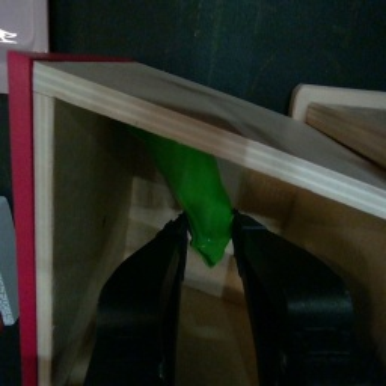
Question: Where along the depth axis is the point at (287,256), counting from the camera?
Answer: Roughly 85 mm.

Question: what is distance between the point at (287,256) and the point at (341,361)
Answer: Roughly 28 mm.

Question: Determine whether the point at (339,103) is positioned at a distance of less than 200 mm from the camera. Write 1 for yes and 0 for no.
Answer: 1

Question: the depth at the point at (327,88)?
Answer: Roughly 130 mm.

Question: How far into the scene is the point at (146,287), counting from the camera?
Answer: Roughly 75 mm.

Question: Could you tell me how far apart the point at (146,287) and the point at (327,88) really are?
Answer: Roughly 124 mm.

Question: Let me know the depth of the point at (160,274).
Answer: Roughly 81 mm.

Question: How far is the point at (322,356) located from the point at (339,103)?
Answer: Roughly 107 mm.

